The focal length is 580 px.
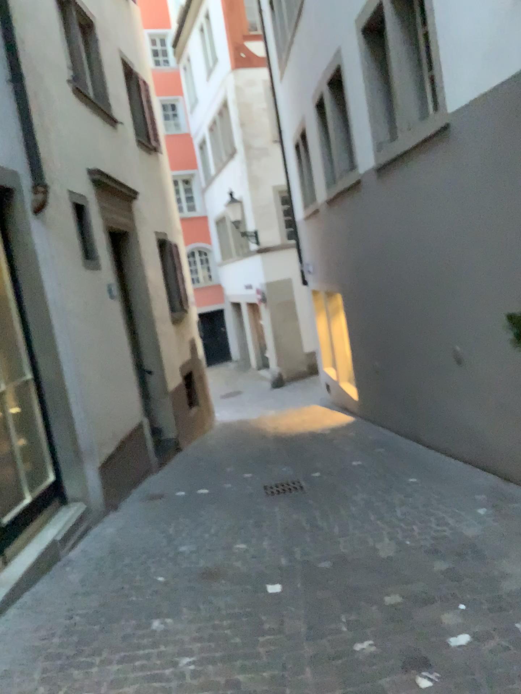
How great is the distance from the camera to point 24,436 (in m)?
4.42

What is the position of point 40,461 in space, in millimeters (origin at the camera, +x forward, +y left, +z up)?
(4668, 1747, -972)

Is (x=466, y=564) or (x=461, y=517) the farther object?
(x=461, y=517)

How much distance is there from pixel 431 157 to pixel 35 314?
3444 millimetres

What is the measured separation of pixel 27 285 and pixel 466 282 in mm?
3469

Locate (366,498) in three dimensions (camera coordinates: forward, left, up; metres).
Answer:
(4.62, -0.85, -1.26)

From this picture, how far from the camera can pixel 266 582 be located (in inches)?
132

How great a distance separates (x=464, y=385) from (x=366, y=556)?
6.41ft

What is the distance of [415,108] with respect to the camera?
4828mm

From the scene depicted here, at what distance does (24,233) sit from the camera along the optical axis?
462cm

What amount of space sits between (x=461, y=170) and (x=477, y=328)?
3.90 feet

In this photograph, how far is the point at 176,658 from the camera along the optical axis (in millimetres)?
2660

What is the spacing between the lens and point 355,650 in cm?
250

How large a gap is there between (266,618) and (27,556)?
77.6 inches

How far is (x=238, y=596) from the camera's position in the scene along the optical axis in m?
3.23

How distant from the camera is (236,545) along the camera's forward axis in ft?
13.4

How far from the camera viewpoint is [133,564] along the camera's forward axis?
394 cm

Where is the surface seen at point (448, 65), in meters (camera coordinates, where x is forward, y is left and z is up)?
(4.23, -1.36, 1.99)

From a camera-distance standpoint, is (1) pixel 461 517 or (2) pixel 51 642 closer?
(2) pixel 51 642

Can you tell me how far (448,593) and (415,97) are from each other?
380 centimetres
